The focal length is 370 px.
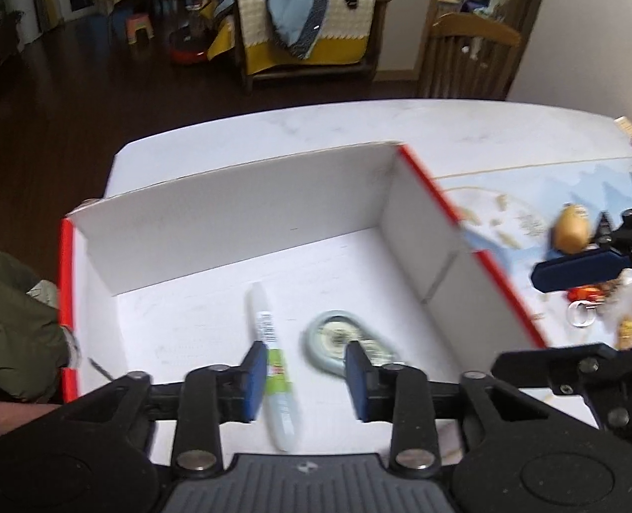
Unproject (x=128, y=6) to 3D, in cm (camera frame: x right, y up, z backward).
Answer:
(-168.5, 229.2, -252.3)

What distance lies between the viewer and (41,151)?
1.550 metres

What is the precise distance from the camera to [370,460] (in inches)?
2.38

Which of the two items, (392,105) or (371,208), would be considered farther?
(392,105)

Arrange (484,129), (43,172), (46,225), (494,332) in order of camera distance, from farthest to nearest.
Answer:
(43,172) → (46,225) → (484,129) → (494,332)

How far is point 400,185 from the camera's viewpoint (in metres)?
0.325

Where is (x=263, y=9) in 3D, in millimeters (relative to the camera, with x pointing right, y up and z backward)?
(-240, 1169, -1475)

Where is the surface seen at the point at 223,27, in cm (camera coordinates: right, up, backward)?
(-47.2, 118.6, -163.2)

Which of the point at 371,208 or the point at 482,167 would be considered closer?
the point at 371,208

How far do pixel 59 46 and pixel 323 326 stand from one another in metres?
3.876

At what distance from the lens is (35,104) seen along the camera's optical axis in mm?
1852

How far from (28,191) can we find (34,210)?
173mm

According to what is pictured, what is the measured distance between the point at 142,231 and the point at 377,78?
2129 millimetres

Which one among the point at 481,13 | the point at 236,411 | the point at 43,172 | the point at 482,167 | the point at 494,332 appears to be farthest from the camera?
the point at 481,13

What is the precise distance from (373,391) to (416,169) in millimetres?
235

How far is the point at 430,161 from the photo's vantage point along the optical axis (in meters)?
0.478

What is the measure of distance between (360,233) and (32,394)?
19.79 inches

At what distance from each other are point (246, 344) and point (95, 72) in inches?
107.89

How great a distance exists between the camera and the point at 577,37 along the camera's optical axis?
2.772ft

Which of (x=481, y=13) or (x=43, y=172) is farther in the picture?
(x=481, y=13)

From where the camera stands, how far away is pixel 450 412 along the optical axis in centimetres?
9.0

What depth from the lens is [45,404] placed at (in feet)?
1.382

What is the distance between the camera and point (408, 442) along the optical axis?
63 millimetres
